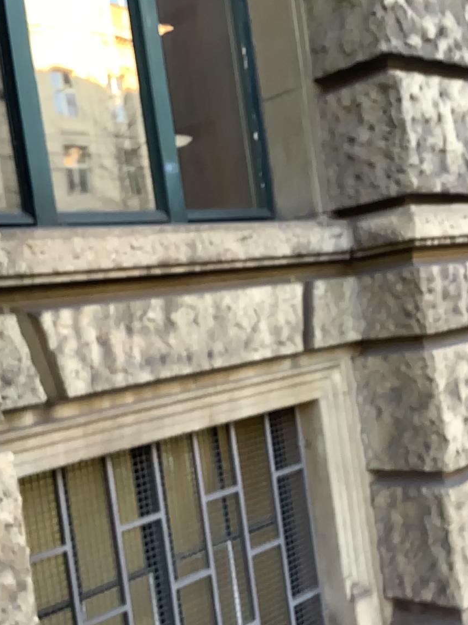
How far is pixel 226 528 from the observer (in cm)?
309

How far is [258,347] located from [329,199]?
69 cm

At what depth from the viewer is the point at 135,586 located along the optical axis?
2.79 metres

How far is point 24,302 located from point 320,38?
65.5 inches

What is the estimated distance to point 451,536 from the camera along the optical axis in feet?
10.5

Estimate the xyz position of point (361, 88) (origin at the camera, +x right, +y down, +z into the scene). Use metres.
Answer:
(0.47, -0.83, 3.25)

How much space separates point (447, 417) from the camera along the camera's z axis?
3.25m

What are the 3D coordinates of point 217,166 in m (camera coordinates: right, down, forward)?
(-0.08, -0.76, 4.64)

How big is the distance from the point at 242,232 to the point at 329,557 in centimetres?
131

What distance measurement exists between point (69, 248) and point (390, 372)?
1457 millimetres

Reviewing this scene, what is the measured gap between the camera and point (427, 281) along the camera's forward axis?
3.26m

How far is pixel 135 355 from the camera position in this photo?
8.68ft

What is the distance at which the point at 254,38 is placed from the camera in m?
3.52

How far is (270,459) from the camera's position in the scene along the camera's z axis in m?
3.24

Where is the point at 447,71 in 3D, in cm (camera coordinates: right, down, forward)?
(83, -93, 340)

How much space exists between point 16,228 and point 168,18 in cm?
265

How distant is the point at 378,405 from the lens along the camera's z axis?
3361mm
